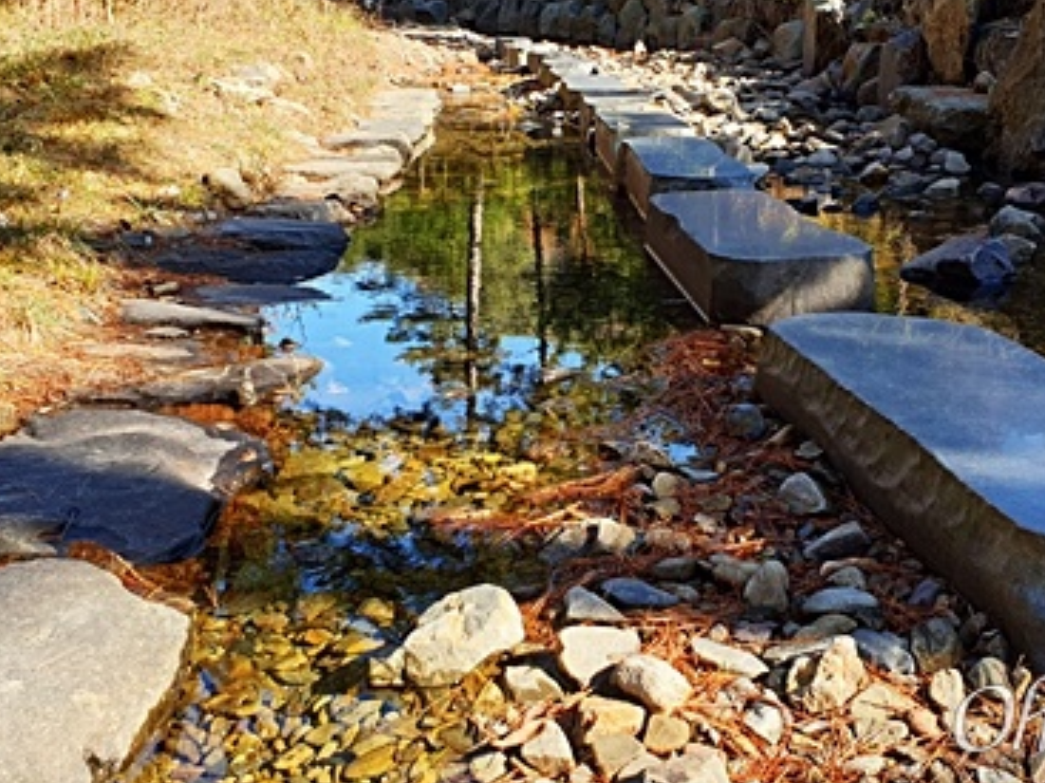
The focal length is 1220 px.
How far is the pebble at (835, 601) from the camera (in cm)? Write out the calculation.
Edges: (801, 603), (879, 601)
Actual size ≈ 12.4 cm
Size in pixels = √((879 - 801)² + (603 - 601)²) = 78 px
Distance = focal length × actual size / size in pixels = 1220 × 12.4 / 78 = 193.9 cm
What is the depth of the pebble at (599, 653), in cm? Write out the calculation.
Edges: (558, 651), (640, 650)
Actual size ≈ 12.2 cm
Size in pixels = √((640 - 558)² + (651 - 650)²) = 82 px
Distance = focal length × actual size / size in pixels = 1220 × 12.2 / 82 = 181.5 cm
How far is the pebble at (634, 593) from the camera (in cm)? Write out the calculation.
Edges: (603, 593), (677, 596)
Actual size ≈ 12.3 cm
Size in pixels = √((677 - 603)² + (596 - 593)²) = 74 px
Distance = focal length × actual size / size in pixels = 1220 × 12.3 / 74 = 202.8 cm
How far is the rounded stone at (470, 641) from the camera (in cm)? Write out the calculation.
Edges: (402, 669), (516, 602)
Actual size ≈ 19.8 cm
Size in pixels = √((516 - 402)² + (669 - 602)²) = 132 px
Distance = focal length × actual size / size in pixels = 1220 × 19.8 / 132 = 183.0 cm
